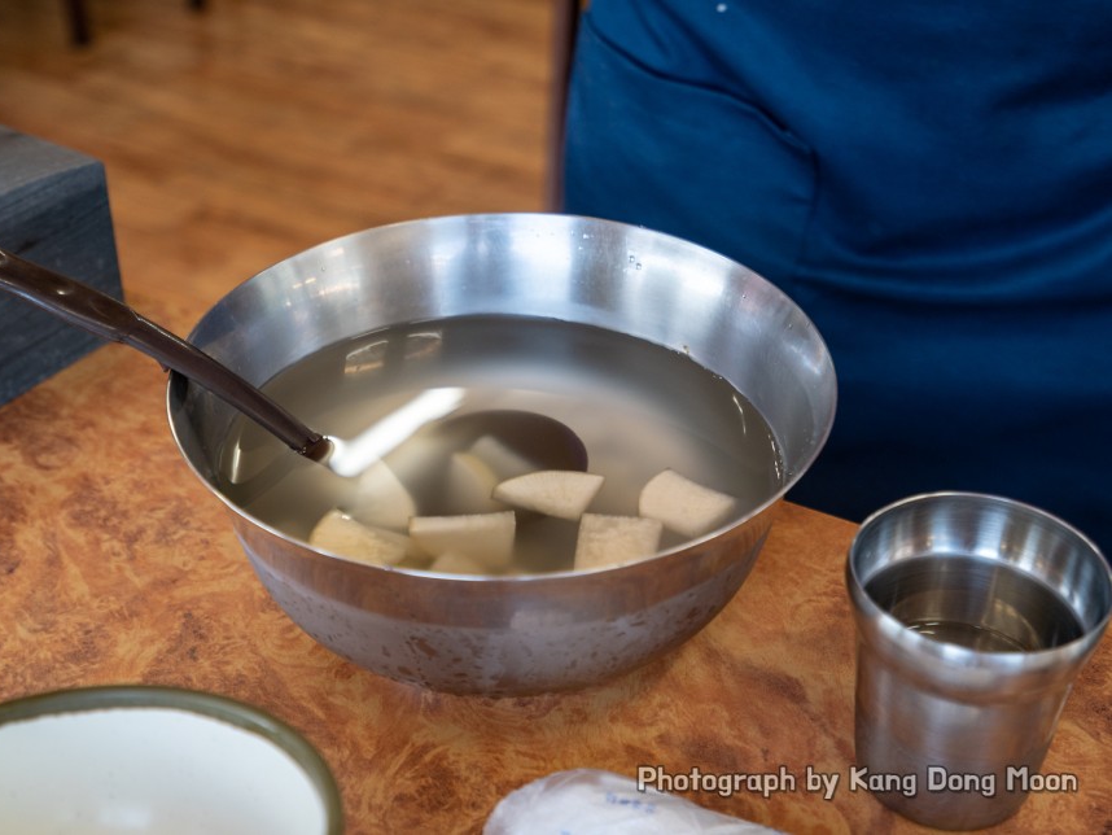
Prompt: I'd like the distance from the camera to the white radish cube seen at (552, 492). [metres] Tell me briefly.
Response: About 0.677m.

Prompt: Give me the depth of the metal ladle. [metres] Tell me briefly.
Response: Depth: 0.669m.

